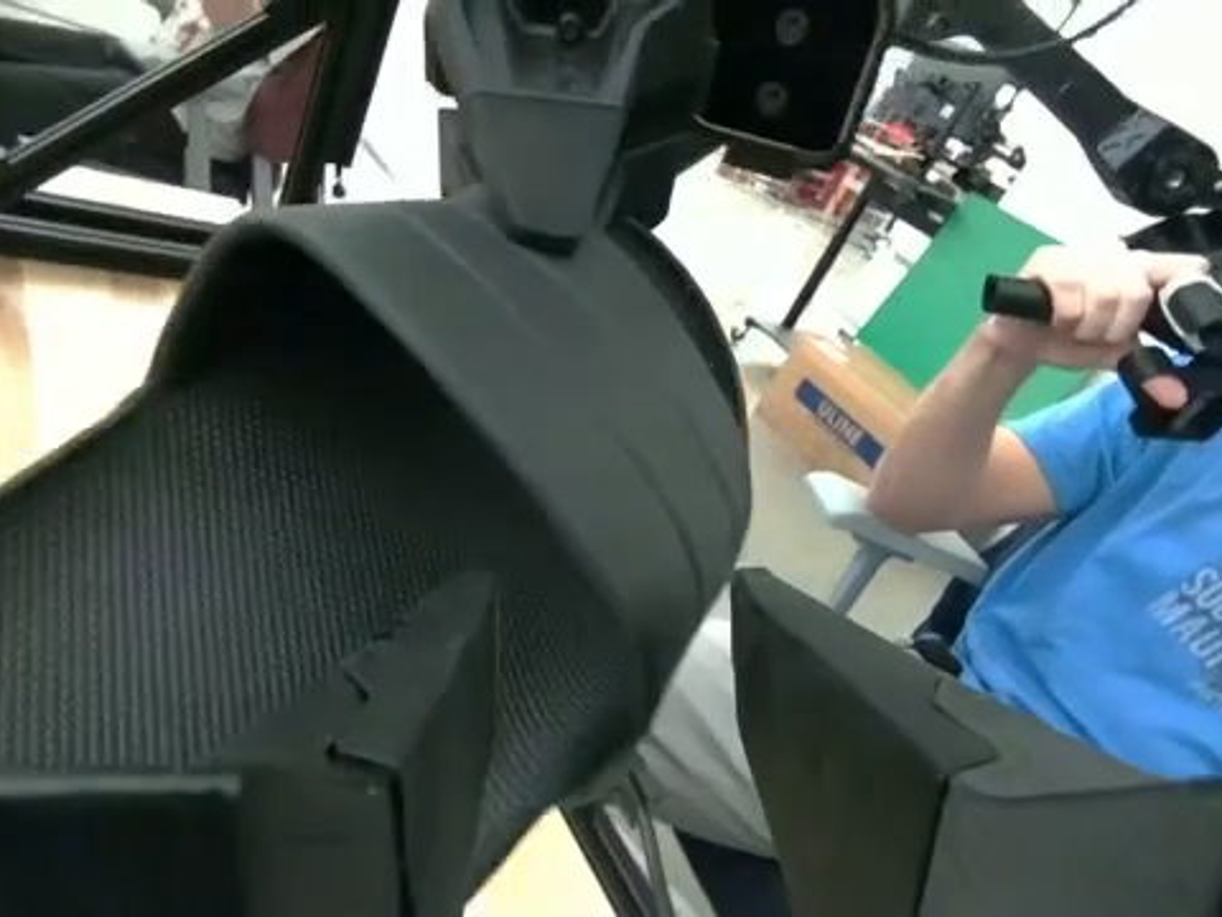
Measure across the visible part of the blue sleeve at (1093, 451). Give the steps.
Actual size ≈ 8.9 cm
Endpoints: (1064, 401), (1112, 483)
Size in the image = sqrt((1112 - 1064)^2 + (483 - 401)^2) = 95 px
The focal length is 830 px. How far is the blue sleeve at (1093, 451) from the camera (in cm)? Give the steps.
Distance = focal length * actual size / size in the image = 830 * 8.9 / 95 = 77.8 cm
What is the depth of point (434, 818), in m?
0.066
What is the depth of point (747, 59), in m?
0.186
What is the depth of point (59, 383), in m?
0.469
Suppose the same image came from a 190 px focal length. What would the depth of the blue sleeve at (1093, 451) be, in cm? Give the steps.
Distance = focal length * actual size / size in the image = 190 * 8.9 / 95 = 17.8 cm
